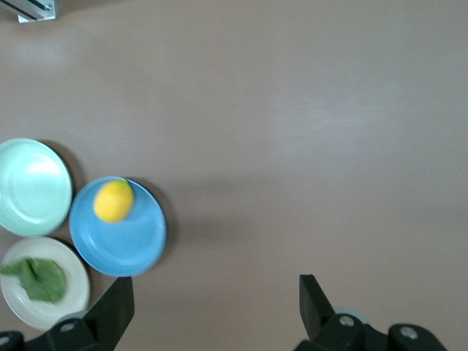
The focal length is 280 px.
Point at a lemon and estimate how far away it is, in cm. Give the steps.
Position in the image: (114, 201)
Edge pixels: (104, 220), (124, 180)
Apparent size = √((124 − 104)² + (220 − 180)²) = 45 px
True size ≈ 8.1 cm
Distance = focal length × true size ÷ apparent size = 280 × 8.1 ÷ 45 = 50.4 cm
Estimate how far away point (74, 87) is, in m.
0.559
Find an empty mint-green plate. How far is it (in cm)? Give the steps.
Position in the image: (29, 186)
Edge pixels: (36, 140), (36, 235)
Apparent size = 235 − 140 = 95 px
True size ≈ 19.6 cm
Distance = focal length × true size ÷ apparent size = 280 × 19.6 ÷ 95 = 57.8 cm
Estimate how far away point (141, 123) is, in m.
0.546
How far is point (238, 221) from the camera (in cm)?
53.6
